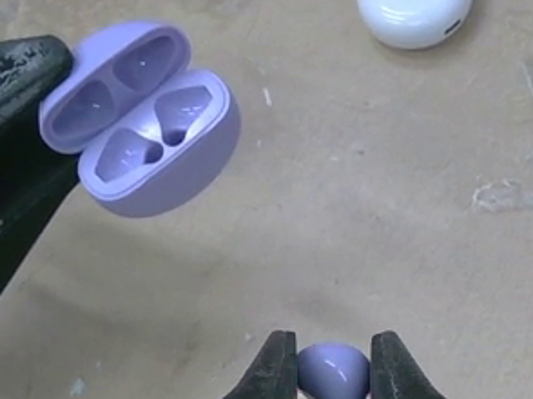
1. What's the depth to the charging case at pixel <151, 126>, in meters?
Depth: 0.200 meters.
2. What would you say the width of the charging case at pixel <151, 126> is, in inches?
Maybe 2.0 inches.
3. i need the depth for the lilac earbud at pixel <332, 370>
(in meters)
0.147 meters or so.
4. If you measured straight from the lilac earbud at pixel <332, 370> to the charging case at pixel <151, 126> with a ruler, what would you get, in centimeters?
9.6 centimeters
